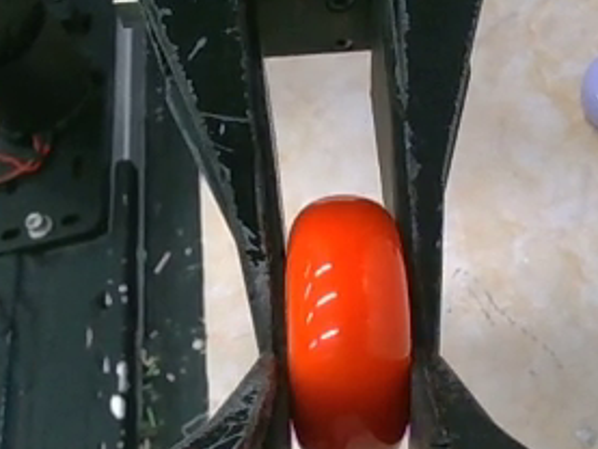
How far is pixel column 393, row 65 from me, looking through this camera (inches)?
approx. 5.7 in
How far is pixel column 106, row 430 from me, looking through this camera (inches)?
approx. 15.9 in
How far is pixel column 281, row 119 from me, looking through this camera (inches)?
approx. 18.6 in
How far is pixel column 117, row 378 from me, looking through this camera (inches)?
approx. 16.5 in
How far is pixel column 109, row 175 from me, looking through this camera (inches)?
approx. 19.0 in
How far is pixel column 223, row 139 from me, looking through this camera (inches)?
approx. 5.7 in
